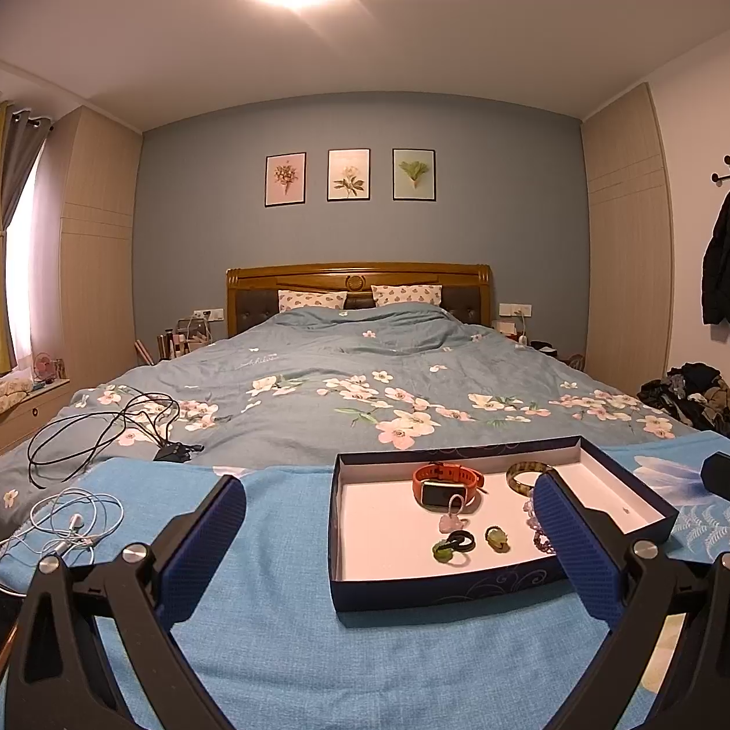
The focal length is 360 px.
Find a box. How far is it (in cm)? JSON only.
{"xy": [380, 535], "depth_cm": 28.6}
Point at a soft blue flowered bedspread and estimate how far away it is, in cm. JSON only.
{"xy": [467, 676], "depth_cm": 14.7}
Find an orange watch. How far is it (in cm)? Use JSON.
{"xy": [435, 483], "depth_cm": 32.7}
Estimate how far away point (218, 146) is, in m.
2.07
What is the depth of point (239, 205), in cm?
220.3
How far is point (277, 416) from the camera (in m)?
0.66
